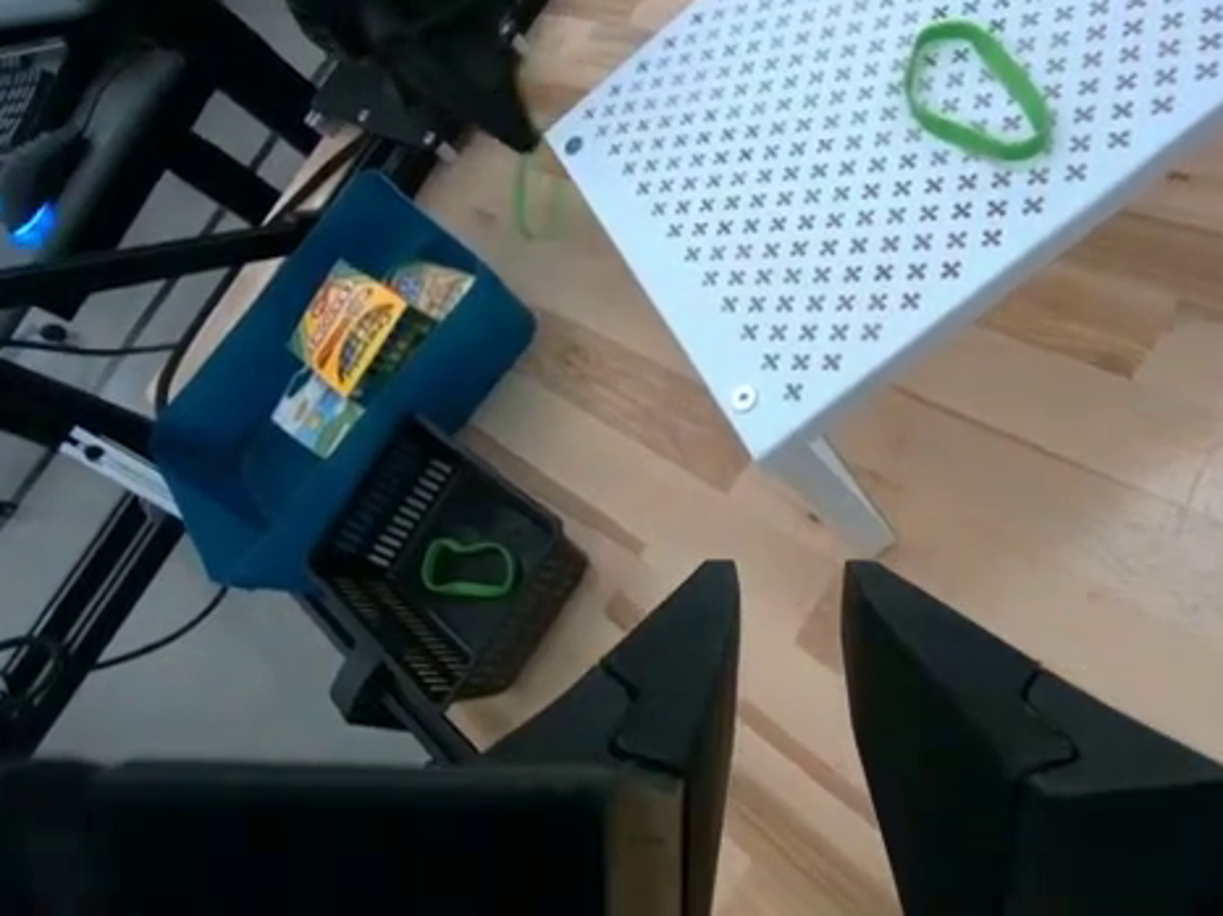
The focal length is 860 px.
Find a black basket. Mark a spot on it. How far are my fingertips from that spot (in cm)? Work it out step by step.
Where the fingertips would meet: pixel (791, 594), depth ≈ 10.9 cm
Black basket: pixel (421, 468), depth ≈ 51.4 cm
Forward = object depth - fingertip depth = 51.4 - 10.9 = 40.5 cm
Right of the fingertips ≈ -18.2 cm
Down from the fingertips ≈ -0.7 cm
Straight-line distance = sqrt(forward^2 + right^2 + down^2) = sqrt(40.5^2 + (-18.2)^2 + (-0.7)^2) = 44.4 cm
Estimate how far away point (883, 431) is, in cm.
41.8
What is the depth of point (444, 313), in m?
0.55
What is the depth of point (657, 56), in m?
0.38
